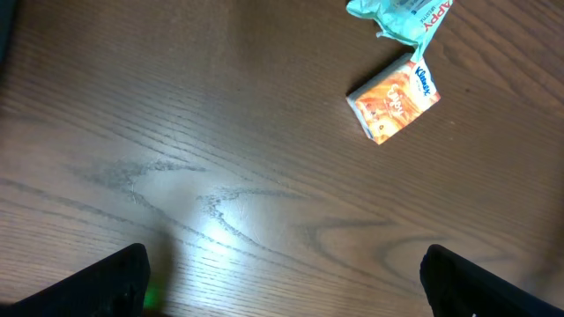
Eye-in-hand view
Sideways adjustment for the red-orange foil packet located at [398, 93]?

Roughly 4.1 inches to the right for the red-orange foil packet located at [398, 93].

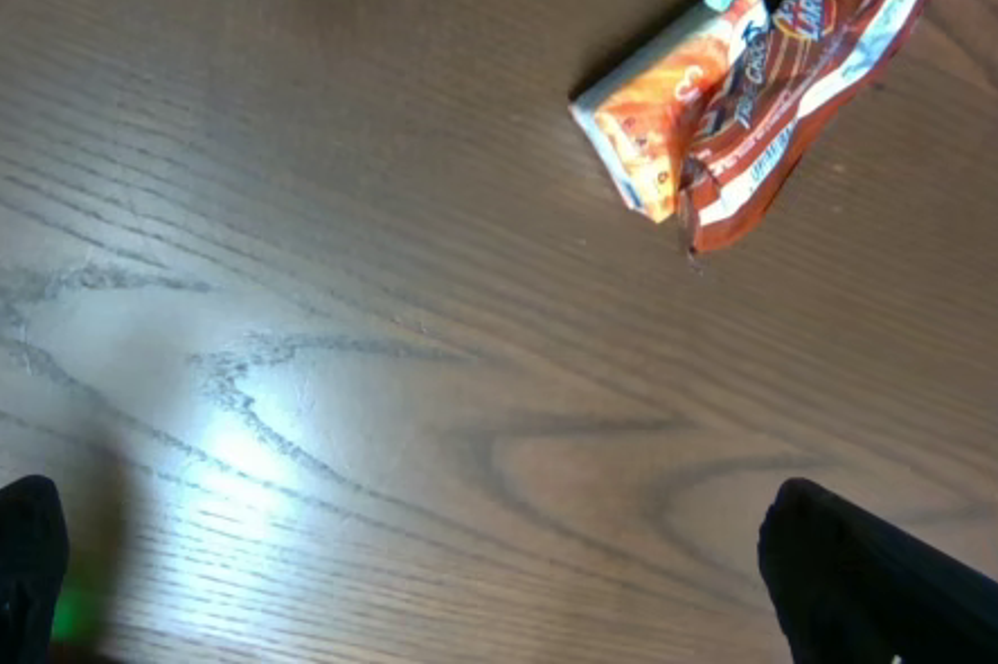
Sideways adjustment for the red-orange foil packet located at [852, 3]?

Roughly 6.1 inches to the right for the red-orange foil packet located at [852, 3].

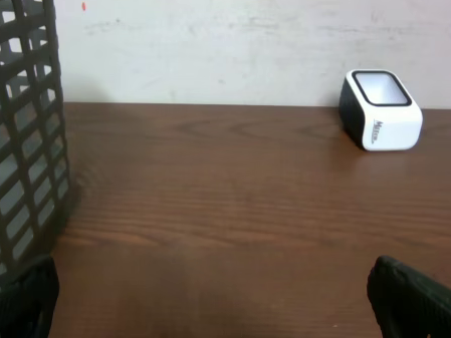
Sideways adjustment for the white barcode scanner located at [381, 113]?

Roughly 9.2 inches to the right for the white barcode scanner located at [381, 113].

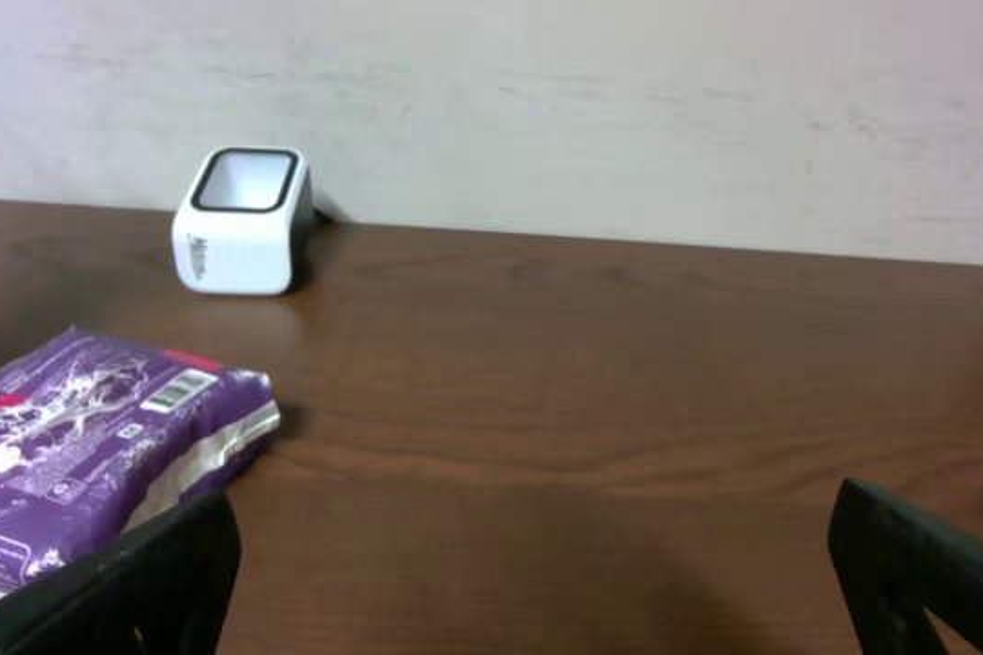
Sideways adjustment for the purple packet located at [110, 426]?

Roughly 7.1 inches to the left for the purple packet located at [110, 426].

